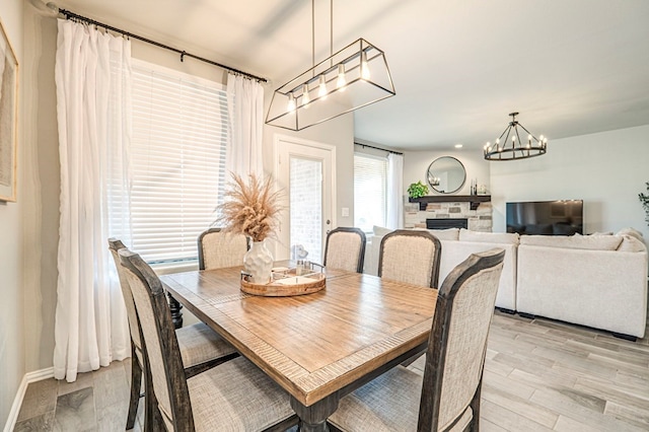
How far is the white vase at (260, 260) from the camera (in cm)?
161.4
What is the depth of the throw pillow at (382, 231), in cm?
432.4
